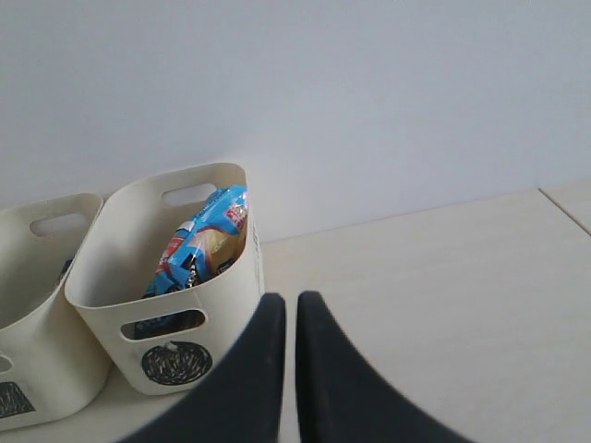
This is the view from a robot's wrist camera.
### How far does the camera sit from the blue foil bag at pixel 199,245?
About 0.427 m.

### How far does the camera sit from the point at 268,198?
About 0.639 m.

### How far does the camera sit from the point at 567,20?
About 0.533 m.

